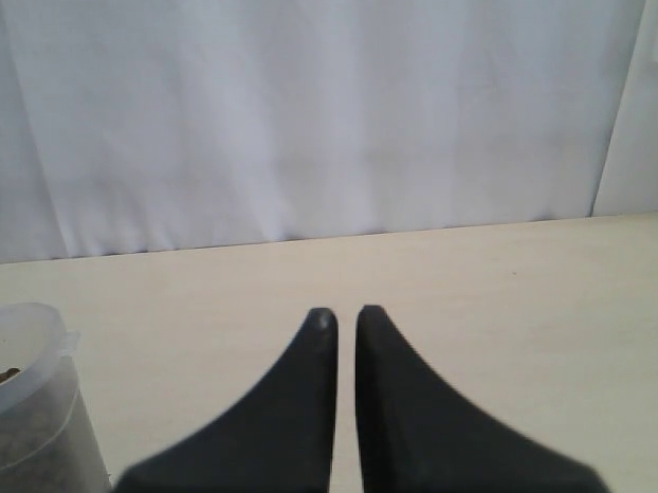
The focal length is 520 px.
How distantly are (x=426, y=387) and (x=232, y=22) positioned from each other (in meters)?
0.62

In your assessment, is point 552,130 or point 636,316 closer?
point 636,316

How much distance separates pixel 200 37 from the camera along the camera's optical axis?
62.0cm

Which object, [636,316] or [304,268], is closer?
[636,316]

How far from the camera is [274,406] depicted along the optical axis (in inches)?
2.98

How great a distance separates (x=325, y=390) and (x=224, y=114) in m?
0.63

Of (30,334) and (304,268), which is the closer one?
(30,334)

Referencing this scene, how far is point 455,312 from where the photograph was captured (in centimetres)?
55.6

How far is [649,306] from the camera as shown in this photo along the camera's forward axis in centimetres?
53.8

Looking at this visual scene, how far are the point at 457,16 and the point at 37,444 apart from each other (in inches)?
23.28

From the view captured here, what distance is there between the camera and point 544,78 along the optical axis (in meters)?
0.65

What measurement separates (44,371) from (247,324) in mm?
340

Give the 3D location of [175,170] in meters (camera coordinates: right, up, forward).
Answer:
(-0.207, 0.102, 0.700)

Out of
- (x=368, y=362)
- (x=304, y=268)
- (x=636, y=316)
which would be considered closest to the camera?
(x=368, y=362)

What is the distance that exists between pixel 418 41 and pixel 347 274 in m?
0.30

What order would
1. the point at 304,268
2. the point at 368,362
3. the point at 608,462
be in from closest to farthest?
the point at 368,362 < the point at 608,462 < the point at 304,268

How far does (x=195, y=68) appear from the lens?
0.64m

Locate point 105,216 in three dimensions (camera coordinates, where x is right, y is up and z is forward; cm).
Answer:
(-31.2, 4.2, 73.0)

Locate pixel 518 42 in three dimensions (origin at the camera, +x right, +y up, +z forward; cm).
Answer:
(23.0, 24.7, 62.7)

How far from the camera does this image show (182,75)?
2.103 ft

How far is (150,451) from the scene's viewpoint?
16.40 inches

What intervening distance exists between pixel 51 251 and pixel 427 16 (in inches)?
23.75

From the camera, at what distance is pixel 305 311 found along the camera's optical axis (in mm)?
580
